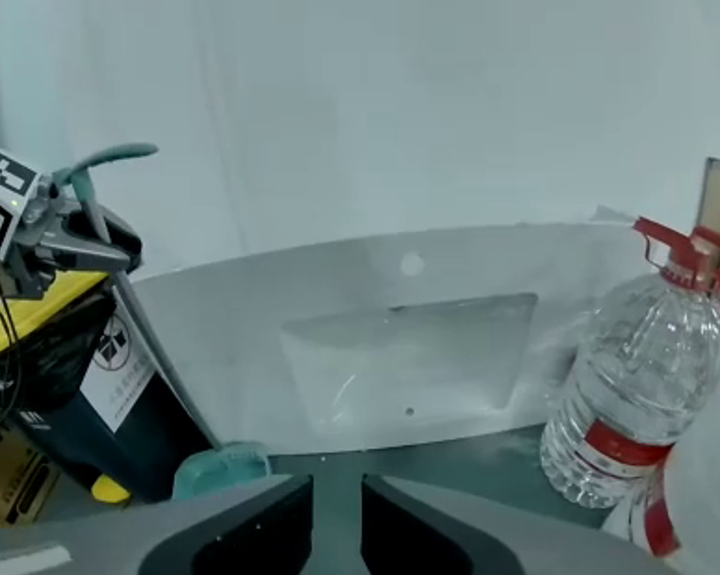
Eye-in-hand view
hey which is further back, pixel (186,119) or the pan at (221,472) The pan at (221,472).
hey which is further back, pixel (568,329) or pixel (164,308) Pixel (568,329).
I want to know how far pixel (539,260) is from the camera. Roughly 41.9 centimeters.
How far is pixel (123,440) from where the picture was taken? Roughly 41.2 centimeters.
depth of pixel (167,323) Roughly 43.0 centimeters.
